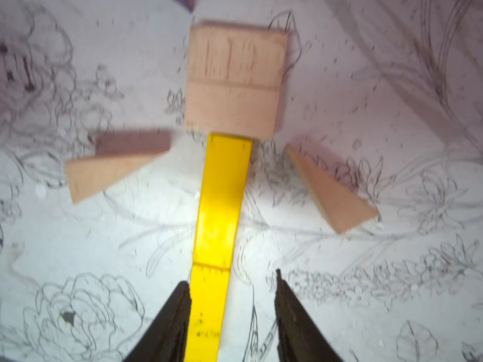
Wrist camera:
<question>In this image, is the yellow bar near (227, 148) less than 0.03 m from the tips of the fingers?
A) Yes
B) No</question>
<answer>B</answer>
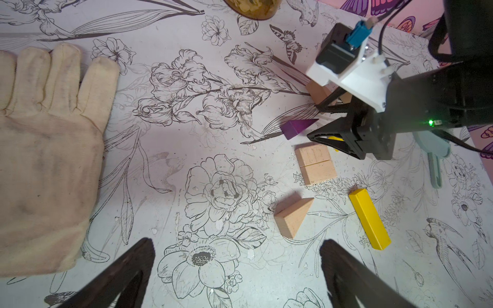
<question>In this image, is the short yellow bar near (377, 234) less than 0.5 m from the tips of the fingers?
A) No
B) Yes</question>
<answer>B</answer>
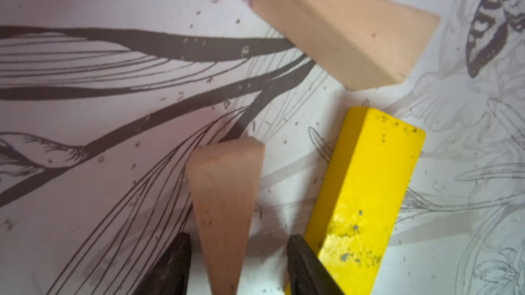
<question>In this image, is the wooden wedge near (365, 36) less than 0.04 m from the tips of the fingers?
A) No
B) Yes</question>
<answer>A</answer>
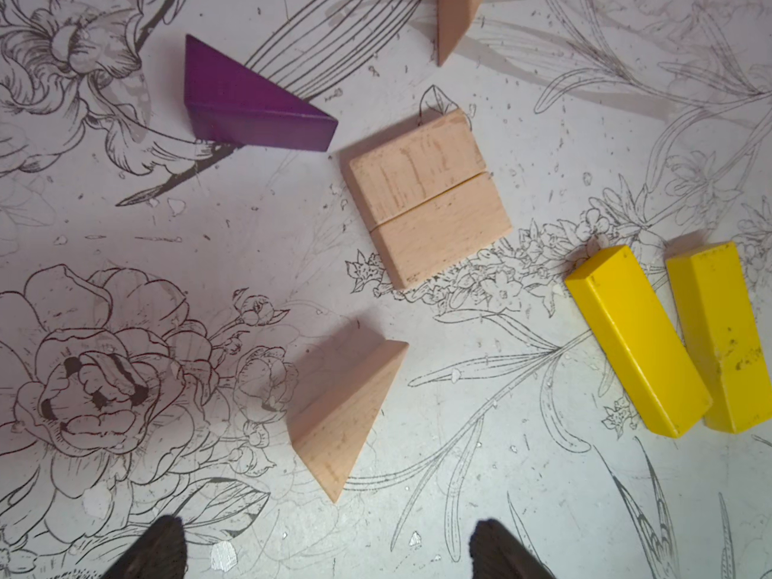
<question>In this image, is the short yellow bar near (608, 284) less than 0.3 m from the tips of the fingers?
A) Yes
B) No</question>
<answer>A</answer>
